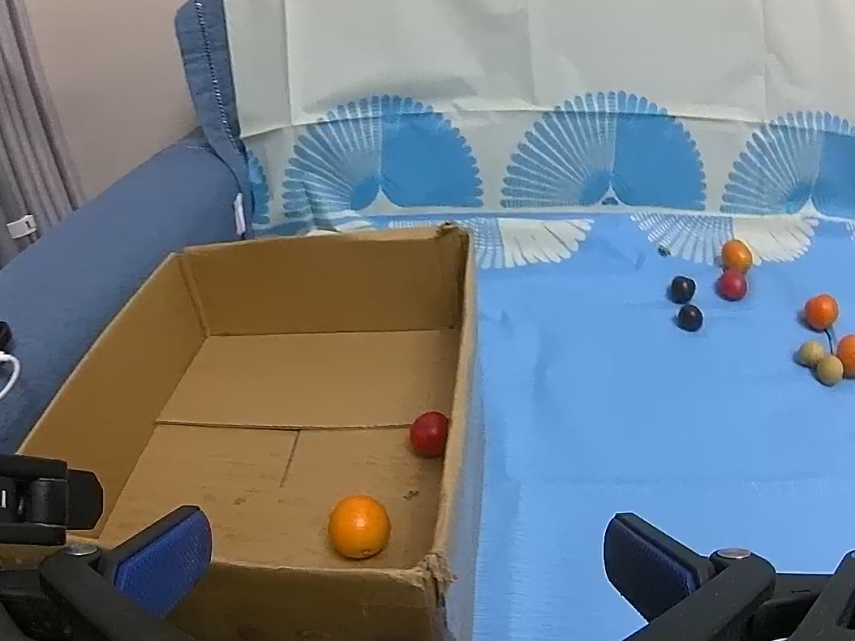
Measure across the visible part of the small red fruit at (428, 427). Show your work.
Physical size: about 3.5 cm
Edges: (425, 459), (431, 410)
Size in the image = sqrt((431 - 425)^2 + (459 - 410)^2) = 49 px
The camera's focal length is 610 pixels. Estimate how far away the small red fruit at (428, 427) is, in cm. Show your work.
Depth = focal length * physical size / size in the image = 610 * 3.5 / 49 = 43.6 cm
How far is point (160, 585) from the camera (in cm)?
10.3
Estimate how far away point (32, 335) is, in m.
0.427
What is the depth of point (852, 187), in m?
0.649
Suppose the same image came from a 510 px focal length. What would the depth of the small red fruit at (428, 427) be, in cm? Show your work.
Depth = focal length * physical size / size in the image = 510 * 3.5 / 49 = 36.4 cm
